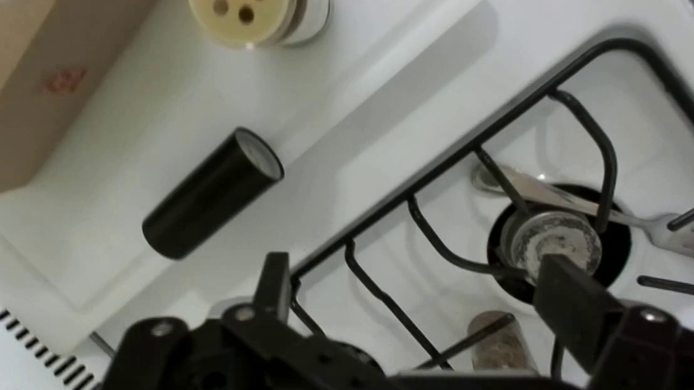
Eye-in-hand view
**Question:** Can you estimate how long the black cylinder is in mm?
**Answer:** The physical length of the black cylinder comes to roughly 98 mm.

**Question:** At what distance from the camera does the cardboard box appear in mm?
**Answer:** Relative to the camera, the cardboard box sits at a depth of 220 mm.

**Question:** Let's figure out how wide the black cylinder is. I need it in mm.
**Answer:** The real width of the black cylinder is roughly 37 mm.

**Question:** Let me know the depth of the black cylinder. I need it in mm.
**Answer:** The black cylinder lies at roughly 268 mm from the camera.

